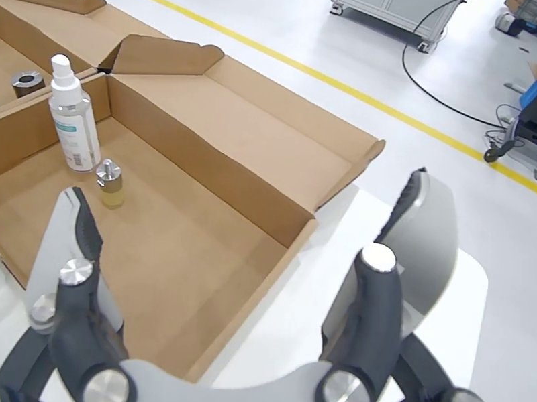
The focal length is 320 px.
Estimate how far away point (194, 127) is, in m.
0.379
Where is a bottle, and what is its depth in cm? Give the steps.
Position in the image: (72, 115)
Edge pixels: (53, 118), (92, 108)
Apparent size = sqrt((92 - 53)^2 + (118 - 108)^2) = 40 px
Real size ≈ 4.0 cm
Distance from the camera = focal length * real size / apparent size = 320 * 4.0 / 40 = 32.0 cm
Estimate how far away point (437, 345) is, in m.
0.312
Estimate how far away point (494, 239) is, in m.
1.280
